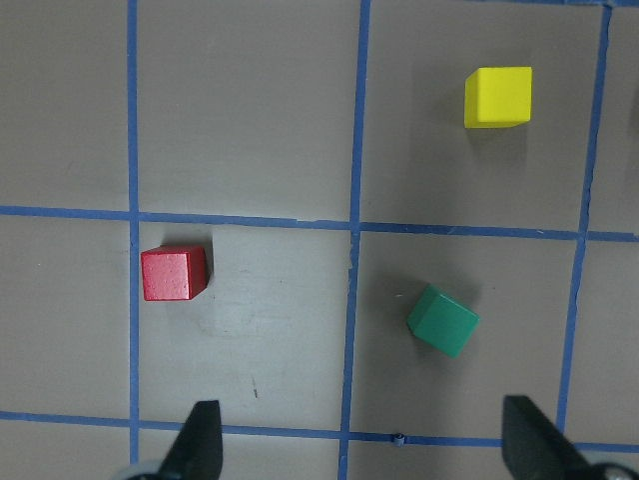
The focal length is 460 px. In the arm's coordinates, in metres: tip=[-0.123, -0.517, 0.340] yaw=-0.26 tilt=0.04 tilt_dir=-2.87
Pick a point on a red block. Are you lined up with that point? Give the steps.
Red block: pixel (174, 270)
Where the gripper would land: (343, 255)
Gap right in the image: about -0.166 m
Gap up in the image: about -0.006 m
Image right, in the arm's axes = (cos(yaw), sin(yaw)) = (cos(-0.26), sin(-0.26)) = (0.966, -0.257)
Image up, in the arm's axes = (-sin(yaw), cos(yaw)) = (0.257, 0.966)
Move = gap right * image right + gap up * image up = -0.166 * (0.966, -0.257) + (-0.006) * (0.257, 0.966) = (-0.162, 0.037) m
New position = tip + move = (-0.123, -0.517) + (-0.162, 0.037) = (-0.285, -0.480) m
Distance to move = sqrt((-0.162)^2 + 0.037^2) = 0.166 m
Lined up (within 0.02 m)? 0.166 >= 0.02, so no
